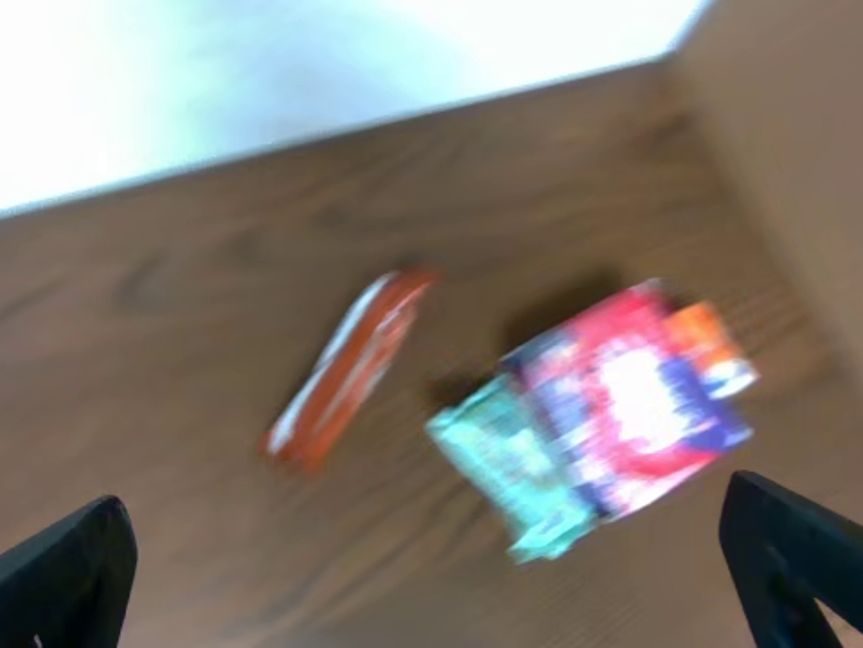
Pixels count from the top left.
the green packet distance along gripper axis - 10.1 in.
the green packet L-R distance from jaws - Right 2.1 in.
